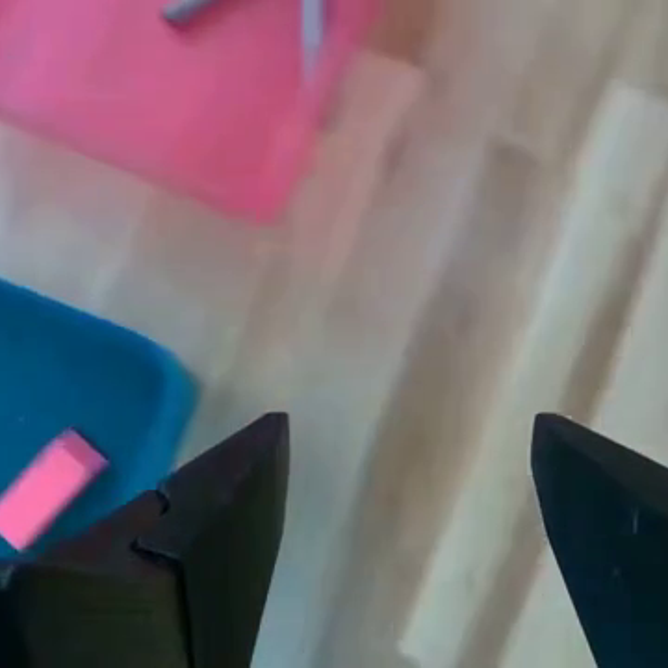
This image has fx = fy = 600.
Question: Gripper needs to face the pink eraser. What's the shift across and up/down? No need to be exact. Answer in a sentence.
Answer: The horizontal and vertical correction to target the pink eraser is 15 centimeters left and 9 centimeters down.

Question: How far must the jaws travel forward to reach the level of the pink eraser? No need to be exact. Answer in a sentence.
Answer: To be level with the pink eraser, the gripper must still advance 12 centimeters.

